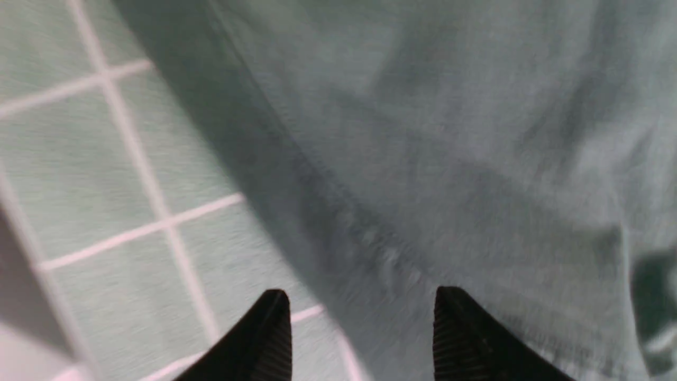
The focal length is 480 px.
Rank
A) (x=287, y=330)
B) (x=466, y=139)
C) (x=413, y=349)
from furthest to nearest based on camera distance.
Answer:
(x=413, y=349)
(x=466, y=139)
(x=287, y=330)

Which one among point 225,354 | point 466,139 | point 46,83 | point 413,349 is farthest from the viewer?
point 413,349

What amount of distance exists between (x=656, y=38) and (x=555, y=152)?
2.13 inches

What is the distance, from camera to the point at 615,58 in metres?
0.173

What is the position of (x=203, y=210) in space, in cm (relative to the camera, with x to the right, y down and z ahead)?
(-4.9, 0.4, 16.2)

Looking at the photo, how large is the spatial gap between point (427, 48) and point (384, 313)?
0.098m

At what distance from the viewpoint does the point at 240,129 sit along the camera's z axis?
156 mm

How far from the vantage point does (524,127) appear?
173 millimetres

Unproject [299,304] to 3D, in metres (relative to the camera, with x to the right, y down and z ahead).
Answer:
(-0.018, 0.039, 0.178)

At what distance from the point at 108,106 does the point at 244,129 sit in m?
0.041

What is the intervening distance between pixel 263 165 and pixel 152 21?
0.176ft

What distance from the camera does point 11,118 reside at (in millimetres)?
143

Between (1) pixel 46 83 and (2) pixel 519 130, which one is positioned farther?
(2) pixel 519 130

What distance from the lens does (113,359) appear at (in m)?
0.170

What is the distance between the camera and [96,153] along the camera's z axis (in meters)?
0.151

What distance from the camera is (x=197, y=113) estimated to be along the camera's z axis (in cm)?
15.2

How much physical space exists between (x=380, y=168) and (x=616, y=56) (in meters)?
0.094

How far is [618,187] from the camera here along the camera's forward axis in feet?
0.611

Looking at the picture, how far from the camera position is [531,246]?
18.6 cm

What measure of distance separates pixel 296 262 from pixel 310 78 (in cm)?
6.5

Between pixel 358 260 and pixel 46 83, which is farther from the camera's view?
pixel 358 260

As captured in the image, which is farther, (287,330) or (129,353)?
(129,353)

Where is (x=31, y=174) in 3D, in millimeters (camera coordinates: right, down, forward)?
(-98, -8, 149)
